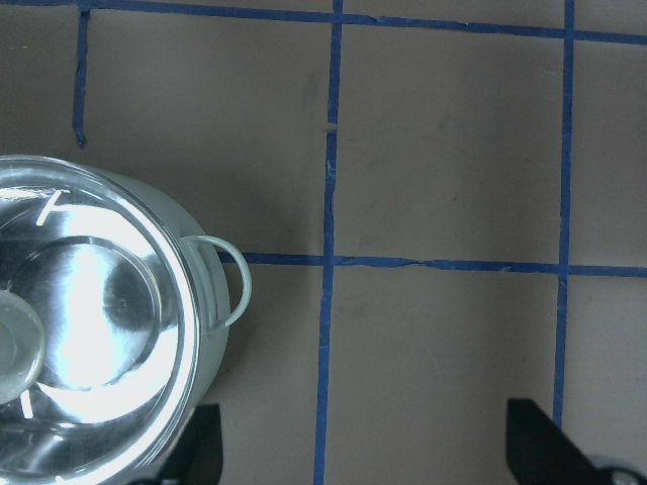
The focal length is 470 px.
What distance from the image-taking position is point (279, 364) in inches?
17.75

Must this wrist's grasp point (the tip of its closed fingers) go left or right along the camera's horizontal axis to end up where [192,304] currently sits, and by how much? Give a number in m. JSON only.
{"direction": "left", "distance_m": 0.103}

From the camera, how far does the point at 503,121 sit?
46.6 cm

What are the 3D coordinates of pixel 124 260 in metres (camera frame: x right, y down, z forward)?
(-0.173, 0.015, 0.406)

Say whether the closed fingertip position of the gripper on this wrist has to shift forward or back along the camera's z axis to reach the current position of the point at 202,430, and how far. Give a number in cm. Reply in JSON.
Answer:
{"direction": "back", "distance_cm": 3.3}

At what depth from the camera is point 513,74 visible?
467 millimetres

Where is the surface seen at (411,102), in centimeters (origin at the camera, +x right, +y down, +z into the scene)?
(8.5, -13.7, 46.1)

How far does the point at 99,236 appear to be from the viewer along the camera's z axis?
1.314ft

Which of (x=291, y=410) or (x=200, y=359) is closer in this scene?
(x=200, y=359)

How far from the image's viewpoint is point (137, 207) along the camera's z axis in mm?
318

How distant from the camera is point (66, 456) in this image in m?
0.359

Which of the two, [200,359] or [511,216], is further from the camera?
[511,216]

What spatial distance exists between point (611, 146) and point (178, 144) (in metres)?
0.428

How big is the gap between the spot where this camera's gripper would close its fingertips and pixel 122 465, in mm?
247

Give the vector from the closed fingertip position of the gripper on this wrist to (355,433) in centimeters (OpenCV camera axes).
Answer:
(1.7, 12.7, 29.3)

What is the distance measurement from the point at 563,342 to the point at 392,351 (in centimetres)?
17.1

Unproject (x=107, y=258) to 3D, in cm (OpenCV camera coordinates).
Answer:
(-18.8, 1.3, 40.6)

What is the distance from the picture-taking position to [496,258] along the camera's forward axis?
0.463 metres

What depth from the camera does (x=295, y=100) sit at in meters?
0.455

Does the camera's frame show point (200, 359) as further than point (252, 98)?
No

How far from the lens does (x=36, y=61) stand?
442 mm

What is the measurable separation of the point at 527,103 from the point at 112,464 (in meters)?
0.478

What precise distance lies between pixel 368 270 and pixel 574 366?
22.7 centimetres

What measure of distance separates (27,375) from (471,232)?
37.9cm

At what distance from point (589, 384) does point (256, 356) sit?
0.331 m
